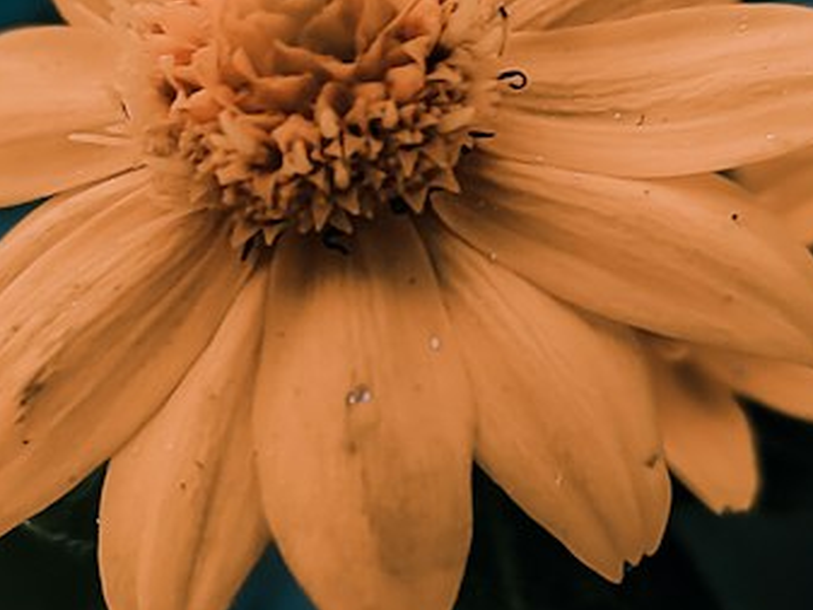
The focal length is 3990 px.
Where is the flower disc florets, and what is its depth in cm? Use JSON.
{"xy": [319, 68], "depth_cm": 12.0}
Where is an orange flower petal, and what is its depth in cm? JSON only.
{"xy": [703, 90], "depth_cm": 11.9}
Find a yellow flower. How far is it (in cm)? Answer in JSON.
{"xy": [363, 196], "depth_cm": 12.1}
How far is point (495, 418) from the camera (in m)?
0.116
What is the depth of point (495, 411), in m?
0.116
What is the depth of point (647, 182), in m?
0.118
